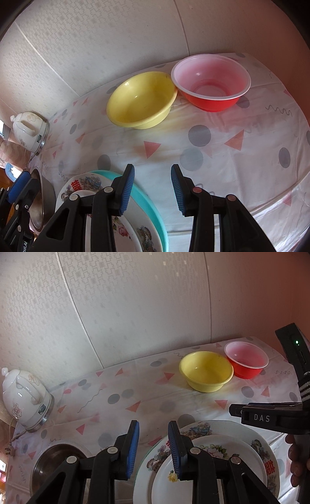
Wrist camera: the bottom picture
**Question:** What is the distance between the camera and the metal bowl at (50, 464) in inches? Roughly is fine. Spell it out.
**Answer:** six inches

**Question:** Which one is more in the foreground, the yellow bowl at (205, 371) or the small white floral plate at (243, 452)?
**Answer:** the small white floral plate

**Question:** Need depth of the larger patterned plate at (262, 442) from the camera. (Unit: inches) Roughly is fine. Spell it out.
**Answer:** five inches

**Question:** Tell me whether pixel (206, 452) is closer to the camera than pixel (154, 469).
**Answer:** yes

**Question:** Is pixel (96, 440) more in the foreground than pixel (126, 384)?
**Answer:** yes

